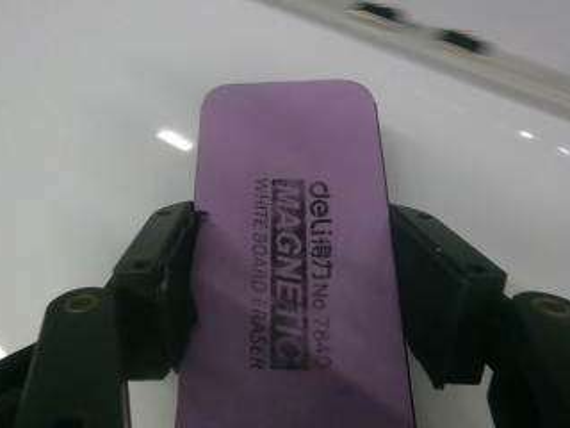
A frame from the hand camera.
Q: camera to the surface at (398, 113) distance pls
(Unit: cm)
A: 14.3 cm
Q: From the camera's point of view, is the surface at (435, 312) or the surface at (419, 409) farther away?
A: the surface at (419, 409)
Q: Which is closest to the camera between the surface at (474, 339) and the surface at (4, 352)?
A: the surface at (474, 339)
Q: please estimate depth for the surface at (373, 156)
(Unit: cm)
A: 9.1 cm
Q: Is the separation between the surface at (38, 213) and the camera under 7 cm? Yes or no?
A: no
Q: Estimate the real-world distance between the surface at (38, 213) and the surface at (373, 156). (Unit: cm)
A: 11.3 cm
